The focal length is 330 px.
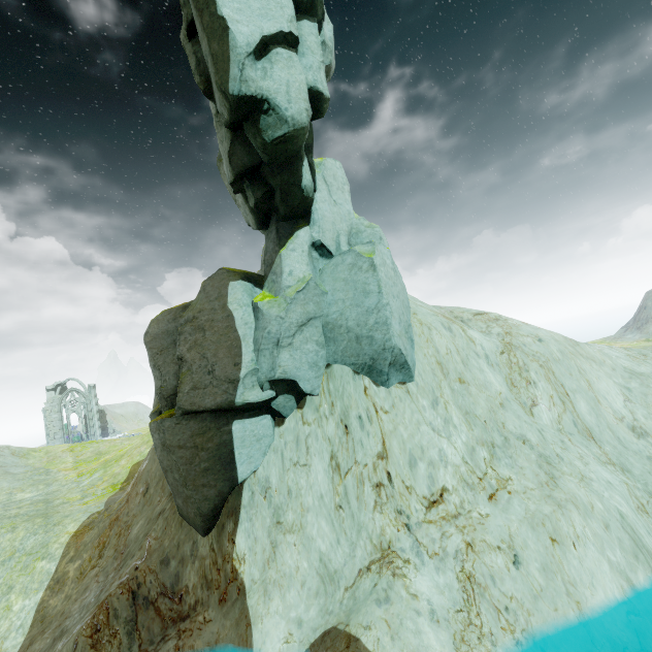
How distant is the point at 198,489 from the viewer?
45.4ft

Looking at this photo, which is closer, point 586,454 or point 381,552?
point 381,552

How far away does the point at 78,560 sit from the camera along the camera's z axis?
1640 centimetres

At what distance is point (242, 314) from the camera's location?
14.8 meters

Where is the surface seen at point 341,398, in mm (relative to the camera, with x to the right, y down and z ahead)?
(697, 3176, 14336)

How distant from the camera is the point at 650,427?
14700mm

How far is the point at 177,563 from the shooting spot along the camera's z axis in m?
13.7

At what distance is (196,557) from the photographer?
44.9 ft

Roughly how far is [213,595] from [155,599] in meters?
2.24

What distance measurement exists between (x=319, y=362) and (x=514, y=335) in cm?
1015

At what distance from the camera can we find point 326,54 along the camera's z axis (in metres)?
14.6

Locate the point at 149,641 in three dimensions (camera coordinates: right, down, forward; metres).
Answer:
(-6.54, 11.66, 12.18)

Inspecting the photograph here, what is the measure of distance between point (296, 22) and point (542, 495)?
19.8 m

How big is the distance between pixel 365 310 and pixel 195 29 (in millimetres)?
12246

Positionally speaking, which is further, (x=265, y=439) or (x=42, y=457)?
(x=42, y=457)

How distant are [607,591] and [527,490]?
3232mm

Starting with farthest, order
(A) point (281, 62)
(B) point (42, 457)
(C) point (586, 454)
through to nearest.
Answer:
1. (B) point (42, 457)
2. (C) point (586, 454)
3. (A) point (281, 62)

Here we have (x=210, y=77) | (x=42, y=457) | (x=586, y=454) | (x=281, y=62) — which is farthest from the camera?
(x=42, y=457)

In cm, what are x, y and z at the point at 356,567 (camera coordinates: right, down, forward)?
(109, 865, 1175)

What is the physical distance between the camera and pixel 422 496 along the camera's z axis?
41.3ft

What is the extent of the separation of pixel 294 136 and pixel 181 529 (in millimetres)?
16684

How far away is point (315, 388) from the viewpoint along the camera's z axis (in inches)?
578

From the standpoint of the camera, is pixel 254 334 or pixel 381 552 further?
pixel 254 334
